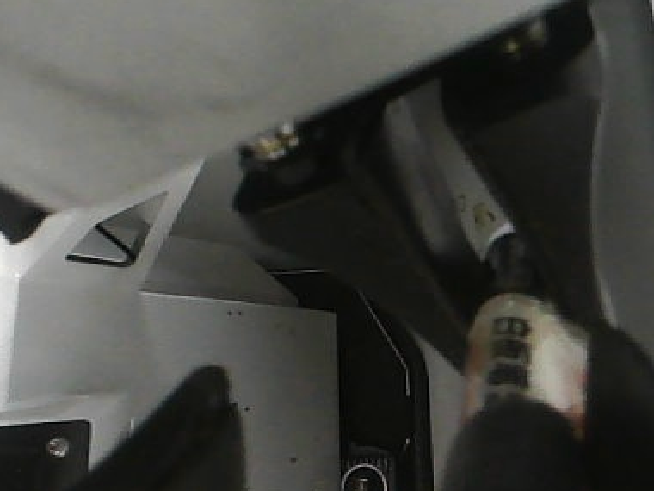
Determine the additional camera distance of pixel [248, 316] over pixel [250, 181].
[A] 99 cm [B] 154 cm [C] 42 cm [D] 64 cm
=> D
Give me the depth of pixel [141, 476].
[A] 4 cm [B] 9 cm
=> B
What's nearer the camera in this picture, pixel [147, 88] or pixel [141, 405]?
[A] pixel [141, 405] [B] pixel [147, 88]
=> B
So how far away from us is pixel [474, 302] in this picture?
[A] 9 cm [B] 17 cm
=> B
